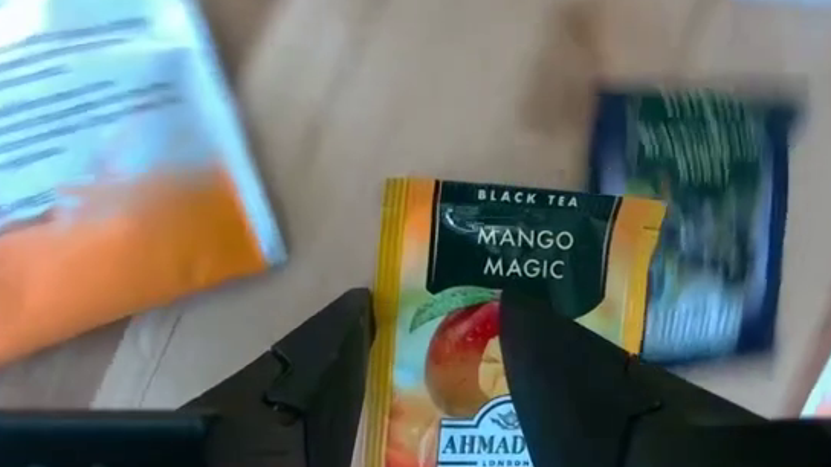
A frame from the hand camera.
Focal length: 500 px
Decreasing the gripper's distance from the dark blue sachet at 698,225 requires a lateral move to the right.
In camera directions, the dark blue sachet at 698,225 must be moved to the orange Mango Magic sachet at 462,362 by 0.05 metres left, 0.03 metres down and 0.00 metres back.
